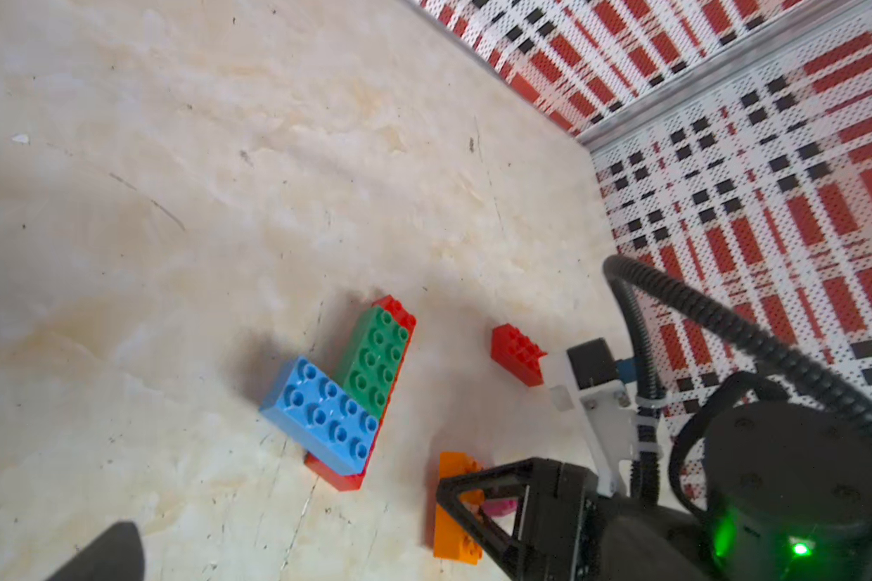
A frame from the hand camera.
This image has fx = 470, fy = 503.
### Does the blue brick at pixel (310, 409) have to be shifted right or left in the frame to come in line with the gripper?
right

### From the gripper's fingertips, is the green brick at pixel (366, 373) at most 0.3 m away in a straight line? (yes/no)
yes

